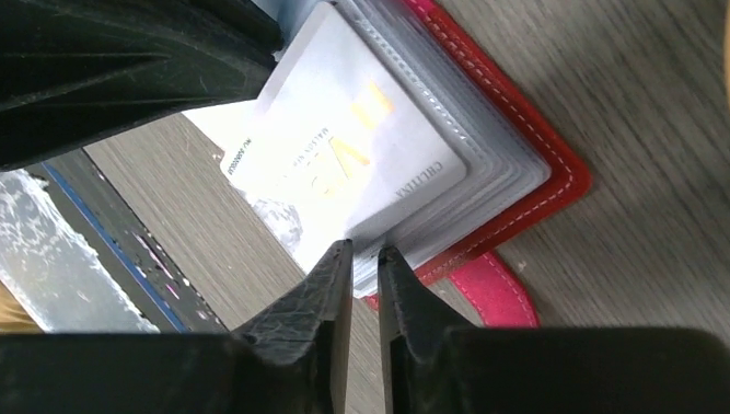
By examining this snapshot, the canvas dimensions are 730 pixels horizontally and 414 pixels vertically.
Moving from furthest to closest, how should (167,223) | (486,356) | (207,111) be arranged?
(167,223)
(207,111)
(486,356)

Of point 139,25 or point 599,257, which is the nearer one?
point 139,25

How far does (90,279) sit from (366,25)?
393 mm

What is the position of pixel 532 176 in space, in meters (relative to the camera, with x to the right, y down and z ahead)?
(0.041, -0.007, 0.116)

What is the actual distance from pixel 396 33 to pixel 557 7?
0.04 metres

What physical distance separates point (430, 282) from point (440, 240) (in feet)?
0.09

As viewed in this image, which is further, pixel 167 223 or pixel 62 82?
pixel 167 223

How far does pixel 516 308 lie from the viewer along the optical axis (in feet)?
0.48

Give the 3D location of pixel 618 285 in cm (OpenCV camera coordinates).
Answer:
(6.8, 2.1, 12.5)

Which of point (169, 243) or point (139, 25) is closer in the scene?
point (139, 25)

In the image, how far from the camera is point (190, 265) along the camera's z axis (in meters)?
0.28

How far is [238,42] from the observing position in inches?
4.64

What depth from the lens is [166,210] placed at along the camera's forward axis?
262 millimetres

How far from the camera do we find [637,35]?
9.3cm

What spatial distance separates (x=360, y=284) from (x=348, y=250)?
22 mm

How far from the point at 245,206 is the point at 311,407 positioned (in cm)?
15.9

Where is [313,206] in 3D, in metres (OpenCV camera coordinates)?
(-0.016, 0.000, 0.145)

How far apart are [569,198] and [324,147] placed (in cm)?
6.6

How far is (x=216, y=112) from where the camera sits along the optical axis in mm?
169

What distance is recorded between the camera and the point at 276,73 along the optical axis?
0.13m

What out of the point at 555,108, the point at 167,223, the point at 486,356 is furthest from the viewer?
the point at 167,223

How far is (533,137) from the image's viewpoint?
0.12 metres

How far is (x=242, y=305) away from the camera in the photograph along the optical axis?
0.27m
